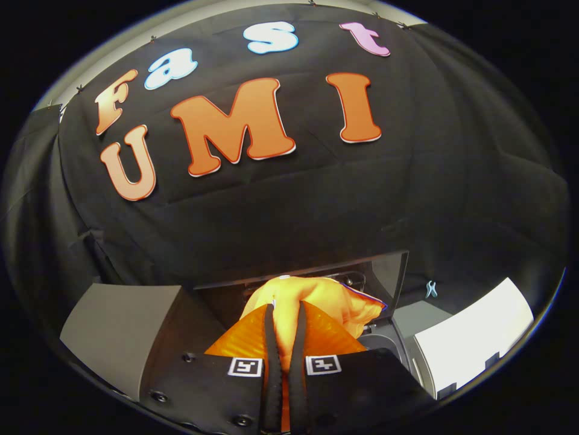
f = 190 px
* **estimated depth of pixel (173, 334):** 220 mm.
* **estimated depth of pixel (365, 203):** 717 mm.
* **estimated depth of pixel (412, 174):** 683 mm.
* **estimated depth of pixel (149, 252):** 730 mm.
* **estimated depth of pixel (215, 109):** 512 mm.
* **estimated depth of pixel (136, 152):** 527 mm.
